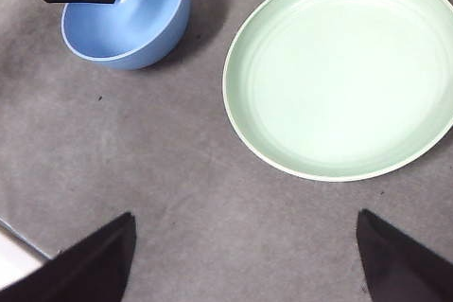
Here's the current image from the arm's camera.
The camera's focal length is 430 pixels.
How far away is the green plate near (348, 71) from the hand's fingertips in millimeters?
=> 271 mm
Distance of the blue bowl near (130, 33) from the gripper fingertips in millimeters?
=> 385 mm
